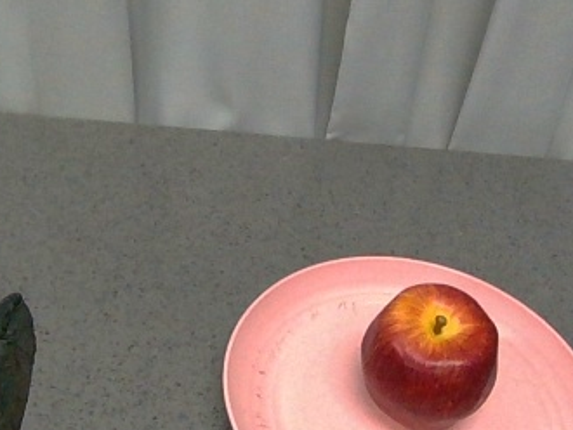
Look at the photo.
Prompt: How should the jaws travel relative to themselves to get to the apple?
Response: 0.091 m right, then 0.198 m down, then 0.210 m forward

